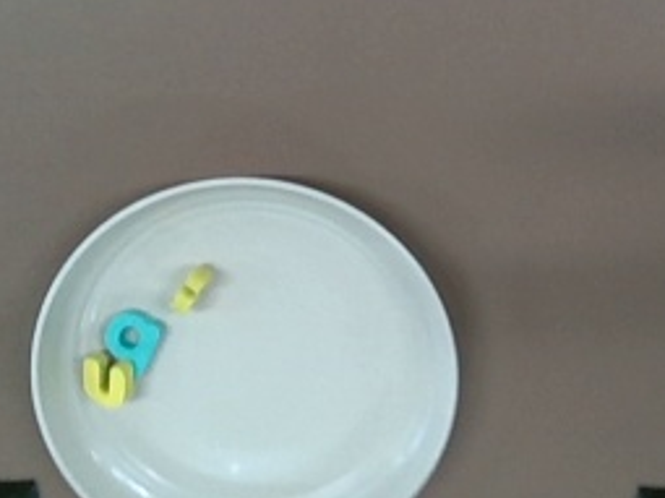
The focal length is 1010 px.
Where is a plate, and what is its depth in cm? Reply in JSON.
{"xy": [288, 423], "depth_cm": 50.1}
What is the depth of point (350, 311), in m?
0.489
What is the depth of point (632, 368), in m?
0.505
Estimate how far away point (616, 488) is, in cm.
51.9
